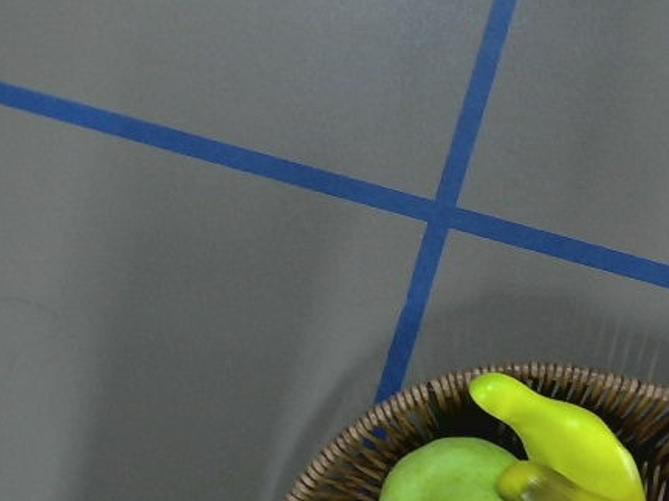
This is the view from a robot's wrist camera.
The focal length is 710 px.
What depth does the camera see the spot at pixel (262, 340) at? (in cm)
Somewhere near 32.3 cm.
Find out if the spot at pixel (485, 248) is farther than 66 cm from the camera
No.
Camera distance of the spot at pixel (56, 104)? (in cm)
Around 33.2 cm.
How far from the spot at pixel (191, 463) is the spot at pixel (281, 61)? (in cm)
They're about 18.8 cm apart.
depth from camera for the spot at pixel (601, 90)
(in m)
About 0.323 m.
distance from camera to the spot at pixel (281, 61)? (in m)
The camera is 0.329 m from the spot at pixel (281, 61).
